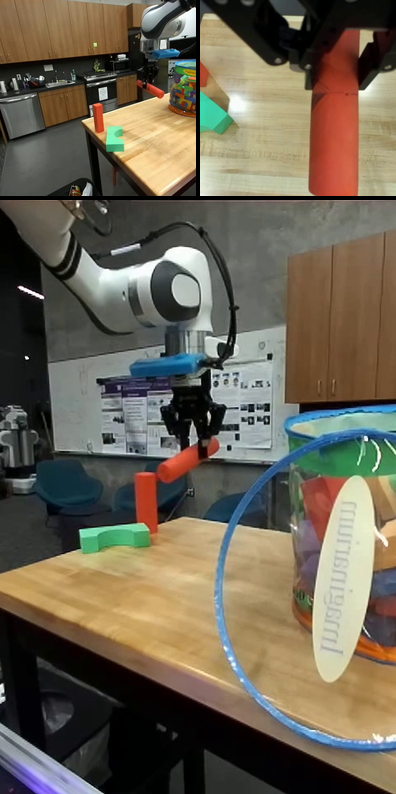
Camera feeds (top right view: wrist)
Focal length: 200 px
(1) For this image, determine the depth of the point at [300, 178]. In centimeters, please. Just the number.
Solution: 29
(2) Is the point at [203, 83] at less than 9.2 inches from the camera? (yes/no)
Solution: no
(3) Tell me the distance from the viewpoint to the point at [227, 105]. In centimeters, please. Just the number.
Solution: 34
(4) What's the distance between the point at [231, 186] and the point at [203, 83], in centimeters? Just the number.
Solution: 18
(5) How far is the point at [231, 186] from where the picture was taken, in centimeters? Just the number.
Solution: 29
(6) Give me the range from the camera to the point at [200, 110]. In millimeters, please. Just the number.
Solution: 297
